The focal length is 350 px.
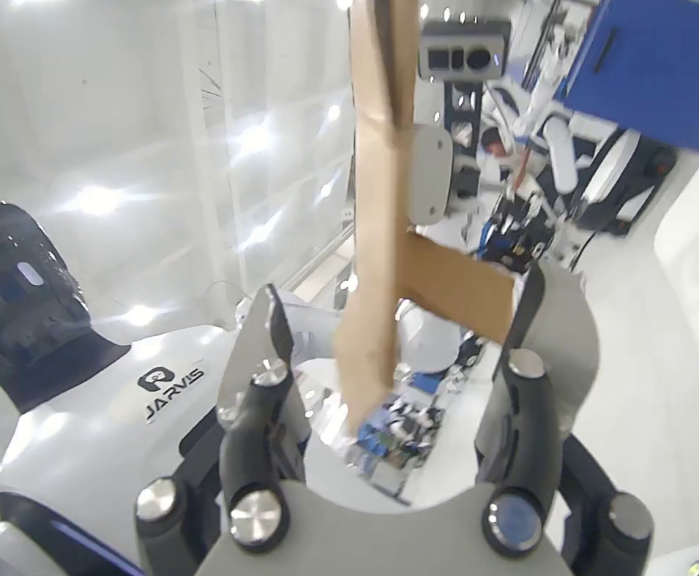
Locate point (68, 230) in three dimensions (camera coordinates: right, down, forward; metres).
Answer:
(-3.032, -0.626, 3.899)

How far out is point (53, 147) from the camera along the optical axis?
3460 mm

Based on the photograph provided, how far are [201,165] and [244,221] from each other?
0.99m

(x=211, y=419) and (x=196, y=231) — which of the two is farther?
(x=196, y=231)

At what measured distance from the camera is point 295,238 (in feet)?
19.72

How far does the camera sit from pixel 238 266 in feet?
17.79

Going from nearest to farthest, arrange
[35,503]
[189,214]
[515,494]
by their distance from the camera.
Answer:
[515,494] < [35,503] < [189,214]

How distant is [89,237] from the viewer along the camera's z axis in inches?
159.74

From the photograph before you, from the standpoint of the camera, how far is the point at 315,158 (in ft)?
17.88

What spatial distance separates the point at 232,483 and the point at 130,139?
4.75m

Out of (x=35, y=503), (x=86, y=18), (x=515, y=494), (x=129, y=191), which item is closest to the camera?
(x=515, y=494)

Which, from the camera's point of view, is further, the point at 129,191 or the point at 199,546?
the point at 129,191

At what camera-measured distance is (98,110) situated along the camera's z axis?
139.14 inches

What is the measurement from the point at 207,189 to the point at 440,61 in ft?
15.94

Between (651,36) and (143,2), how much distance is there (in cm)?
425.7

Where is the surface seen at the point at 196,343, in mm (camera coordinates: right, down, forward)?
(-189, 70, 459)

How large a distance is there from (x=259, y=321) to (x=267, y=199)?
539.0 cm

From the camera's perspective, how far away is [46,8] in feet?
9.39

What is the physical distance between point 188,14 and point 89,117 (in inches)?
57.40

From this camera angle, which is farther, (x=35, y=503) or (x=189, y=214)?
(x=189, y=214)

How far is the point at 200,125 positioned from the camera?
4.19 metres

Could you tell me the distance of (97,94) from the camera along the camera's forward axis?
11.354ft

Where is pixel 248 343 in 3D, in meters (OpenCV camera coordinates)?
(-0.029, 0.016, 0.108)
